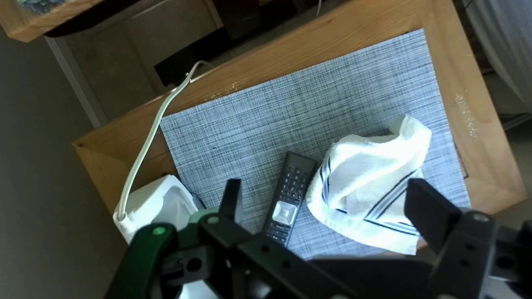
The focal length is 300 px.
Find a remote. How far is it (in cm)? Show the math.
Position in the image: (300, 165)
Edges: (274, 195), (301, 203)
Span in pixels = sqrt((301 - 274)^2 + (203 - 195)^2) = 28 px
True span: about 4.6 cm
Distance = focal length * true span / span in pixels = 300 * 4.6 / 28 = 49.3 cm
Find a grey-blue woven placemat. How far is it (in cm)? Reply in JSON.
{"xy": [342, 98], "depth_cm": 49.3}
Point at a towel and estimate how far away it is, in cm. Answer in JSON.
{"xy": [357, 188], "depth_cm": 46.4}
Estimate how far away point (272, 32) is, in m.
1.055
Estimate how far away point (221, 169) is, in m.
0.511
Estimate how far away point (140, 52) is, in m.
1.129
